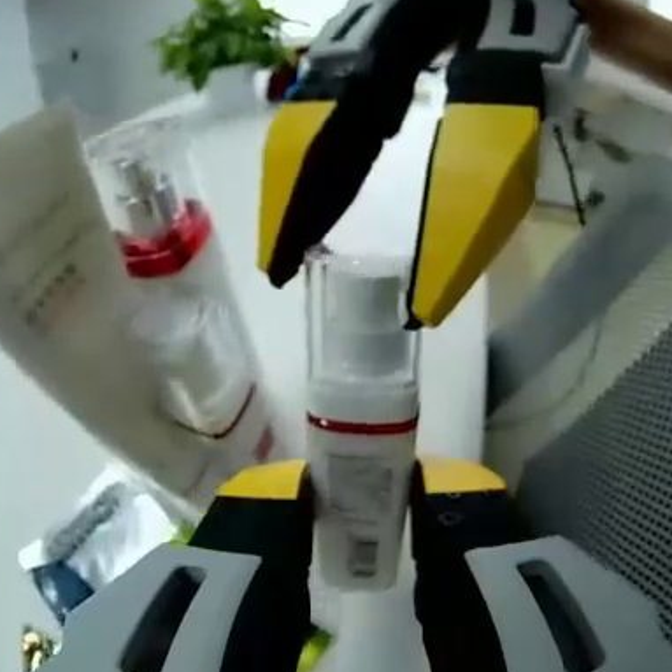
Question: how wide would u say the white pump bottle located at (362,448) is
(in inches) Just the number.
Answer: 1.1

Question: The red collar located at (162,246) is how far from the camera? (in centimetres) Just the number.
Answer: 11.5

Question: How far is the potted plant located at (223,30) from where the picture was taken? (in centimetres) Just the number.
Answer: 67.5

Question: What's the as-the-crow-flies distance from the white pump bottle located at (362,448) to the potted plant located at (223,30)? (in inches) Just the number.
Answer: 37.0

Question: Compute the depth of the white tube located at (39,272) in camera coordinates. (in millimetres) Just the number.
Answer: 71

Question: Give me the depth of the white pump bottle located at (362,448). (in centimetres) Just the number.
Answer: 8.7

